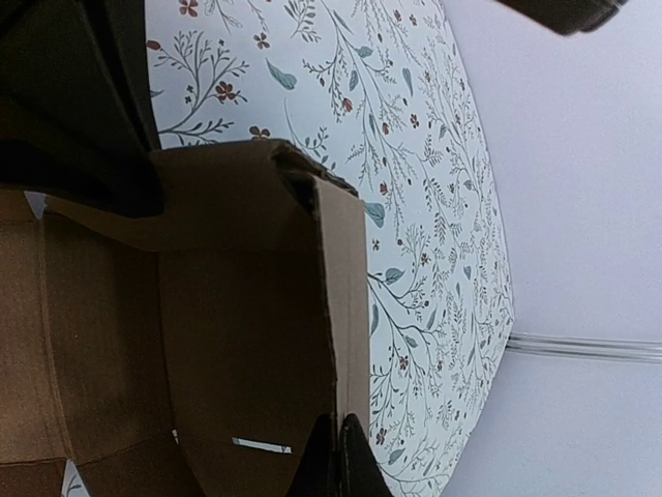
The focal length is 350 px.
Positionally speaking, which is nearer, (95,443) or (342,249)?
(342,249)

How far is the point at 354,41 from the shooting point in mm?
271

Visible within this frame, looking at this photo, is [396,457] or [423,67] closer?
[396,457]

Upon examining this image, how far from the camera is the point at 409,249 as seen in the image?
329mm

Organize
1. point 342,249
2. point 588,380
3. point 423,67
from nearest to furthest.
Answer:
point 342,249 → point 423,67 → point 588,380

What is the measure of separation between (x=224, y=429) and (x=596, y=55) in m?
0.586

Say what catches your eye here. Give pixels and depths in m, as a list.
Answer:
- paper box (237, 343): 0.139 m

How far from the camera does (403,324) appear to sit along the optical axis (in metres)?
0.323

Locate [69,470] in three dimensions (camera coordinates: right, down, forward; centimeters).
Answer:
(-11.3, 9.6, 10.0)

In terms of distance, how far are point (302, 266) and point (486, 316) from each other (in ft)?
1.583

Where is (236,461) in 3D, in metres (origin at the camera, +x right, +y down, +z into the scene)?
(-0.045, 0.100, 0.139)

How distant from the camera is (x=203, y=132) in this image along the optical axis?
0.173 meters

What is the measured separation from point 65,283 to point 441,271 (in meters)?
0.355

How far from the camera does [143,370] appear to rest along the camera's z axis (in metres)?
0.138

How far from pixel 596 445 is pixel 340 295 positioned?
2.125 ft

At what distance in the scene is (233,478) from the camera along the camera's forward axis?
0.457 feet

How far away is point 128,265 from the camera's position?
0.448ft

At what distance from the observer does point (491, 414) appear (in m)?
0.580
